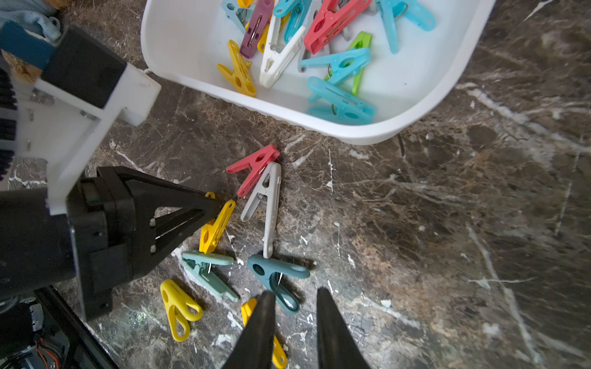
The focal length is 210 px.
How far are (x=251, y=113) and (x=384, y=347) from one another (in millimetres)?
219

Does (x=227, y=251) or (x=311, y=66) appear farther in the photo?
(x=227, y=251)

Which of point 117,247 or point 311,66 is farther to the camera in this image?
point 311,66

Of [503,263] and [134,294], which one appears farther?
[134,294]

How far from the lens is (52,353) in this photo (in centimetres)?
28.0

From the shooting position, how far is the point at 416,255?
0.492 feet

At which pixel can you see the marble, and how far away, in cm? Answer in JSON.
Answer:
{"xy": [447, 224], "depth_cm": 14.5}

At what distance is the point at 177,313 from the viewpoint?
0.713 ft

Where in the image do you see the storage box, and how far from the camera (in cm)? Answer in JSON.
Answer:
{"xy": [403, 83], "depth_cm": 15.9}

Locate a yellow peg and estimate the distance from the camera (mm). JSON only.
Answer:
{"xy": [214, 228], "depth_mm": 201}

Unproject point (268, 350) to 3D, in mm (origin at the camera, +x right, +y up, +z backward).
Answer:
(-9, -53, -71)

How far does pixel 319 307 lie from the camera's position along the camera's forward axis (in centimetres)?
8.2

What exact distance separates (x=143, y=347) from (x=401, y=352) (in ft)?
0.914

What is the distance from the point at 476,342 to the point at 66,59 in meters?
0.279

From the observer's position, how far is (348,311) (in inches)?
6.44

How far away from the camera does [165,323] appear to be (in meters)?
0.233

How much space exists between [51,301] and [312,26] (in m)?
0.497

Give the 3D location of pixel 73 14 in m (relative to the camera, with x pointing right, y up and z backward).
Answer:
(-0.387, 0.275, -0.361)

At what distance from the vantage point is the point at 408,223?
0.154 metres

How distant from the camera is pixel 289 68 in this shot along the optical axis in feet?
0.644
